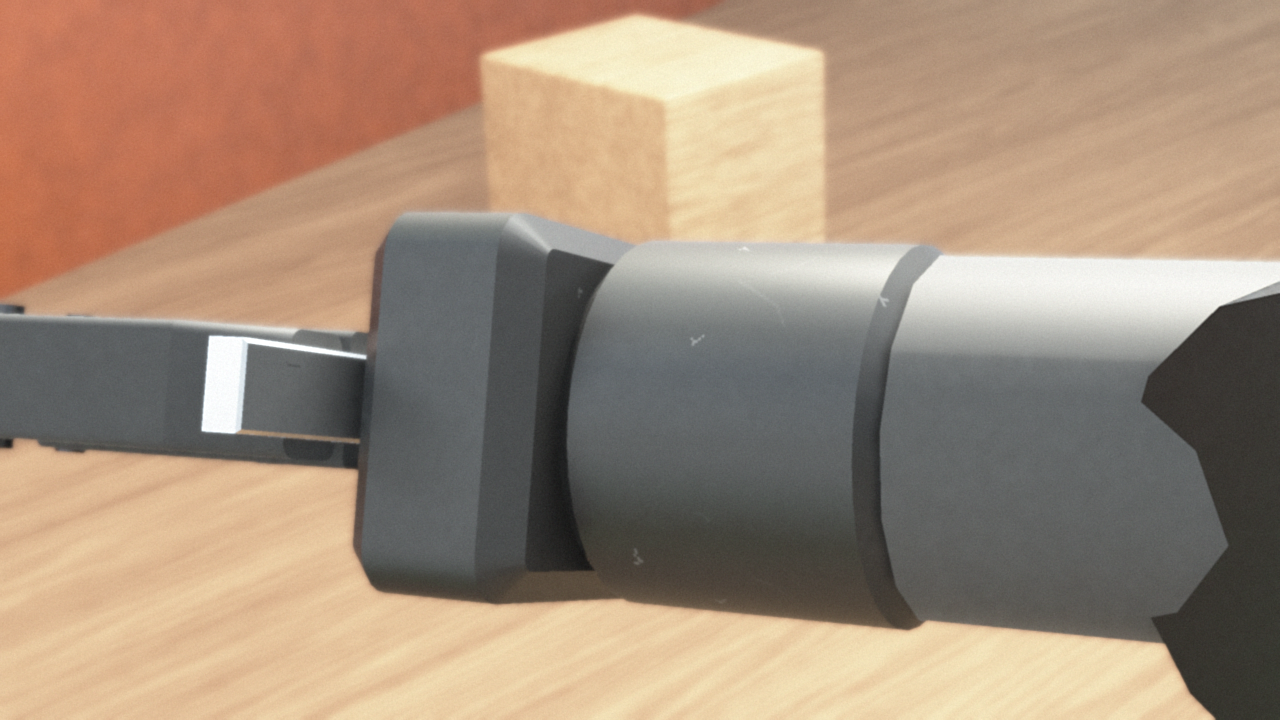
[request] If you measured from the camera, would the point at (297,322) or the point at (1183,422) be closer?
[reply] The point at (1183,422)
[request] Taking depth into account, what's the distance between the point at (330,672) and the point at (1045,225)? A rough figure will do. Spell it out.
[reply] One hundred seventy-six centimetres
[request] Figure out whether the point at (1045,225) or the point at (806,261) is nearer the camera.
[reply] The point at (806,261)
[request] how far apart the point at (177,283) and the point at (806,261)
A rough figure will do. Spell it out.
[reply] Three hundred thirty-eight centimetres
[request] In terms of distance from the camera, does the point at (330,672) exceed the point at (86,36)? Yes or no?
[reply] No
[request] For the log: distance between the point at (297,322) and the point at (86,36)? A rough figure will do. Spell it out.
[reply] Sixty-five centimetres
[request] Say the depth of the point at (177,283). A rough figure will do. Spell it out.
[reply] Three hundred fifty-six centimetres
